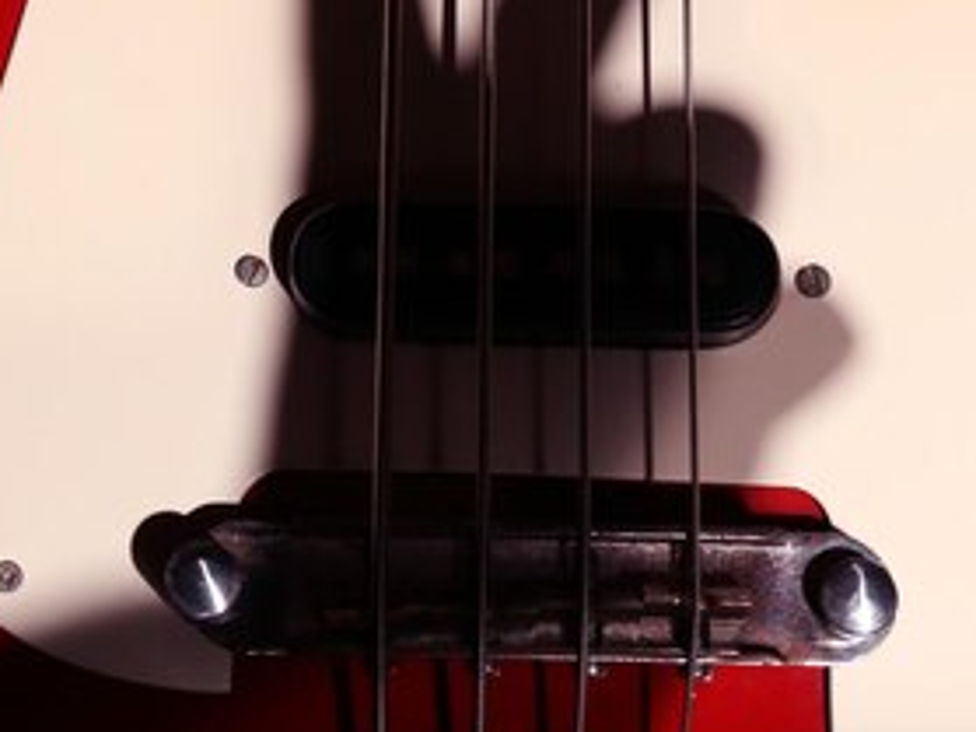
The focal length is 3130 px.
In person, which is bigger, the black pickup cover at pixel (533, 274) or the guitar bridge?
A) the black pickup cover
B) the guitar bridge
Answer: B)
